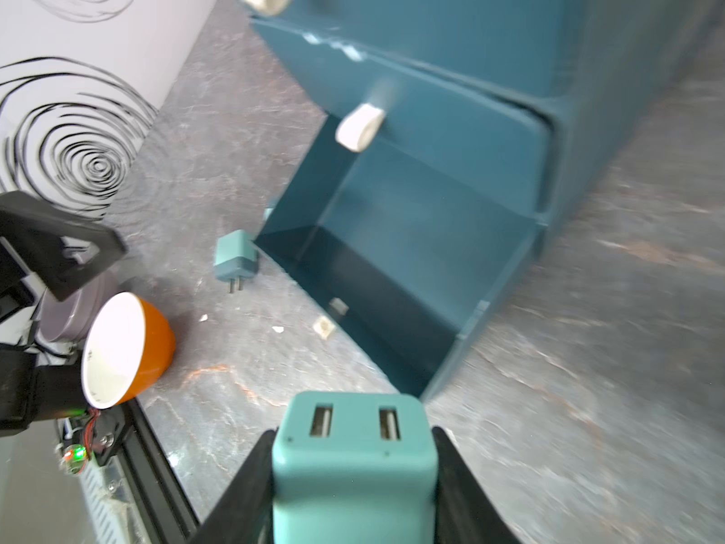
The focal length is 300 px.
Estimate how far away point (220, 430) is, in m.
0.312
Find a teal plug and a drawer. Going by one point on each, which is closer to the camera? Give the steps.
Teal plug: at (355, 458), depth ≈ 7.3 cm
Drawer: at (476, 138), depth ≈ 12.1 cm
Comparison: 7.3 < 12.1
Answer: teal plug
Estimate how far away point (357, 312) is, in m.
0.268
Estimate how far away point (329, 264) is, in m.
0.294
